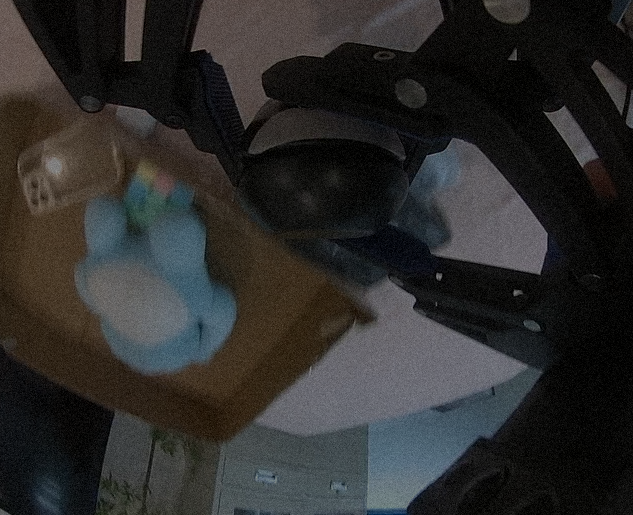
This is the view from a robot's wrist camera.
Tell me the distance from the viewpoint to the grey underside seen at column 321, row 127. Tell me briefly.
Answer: 8.8cm, roughly.
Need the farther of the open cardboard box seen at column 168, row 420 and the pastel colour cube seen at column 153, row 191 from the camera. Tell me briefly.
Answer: My answer is the open cardboard box.
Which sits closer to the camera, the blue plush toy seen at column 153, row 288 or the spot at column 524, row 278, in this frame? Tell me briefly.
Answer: That would be the spot at column 524, row 278.
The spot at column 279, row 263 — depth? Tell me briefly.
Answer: Roughly 32.8cm.
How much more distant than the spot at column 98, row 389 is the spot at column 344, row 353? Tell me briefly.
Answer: The spot at column 344, row 353 is 16.9cm farther back.
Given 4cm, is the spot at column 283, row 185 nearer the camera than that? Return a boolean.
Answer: False
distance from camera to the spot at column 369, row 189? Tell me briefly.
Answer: That's 9.1cm.
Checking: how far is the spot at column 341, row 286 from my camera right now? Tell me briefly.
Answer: About 26.2cm from the camera.
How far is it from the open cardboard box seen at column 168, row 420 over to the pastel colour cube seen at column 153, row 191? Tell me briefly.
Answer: 34.0cm
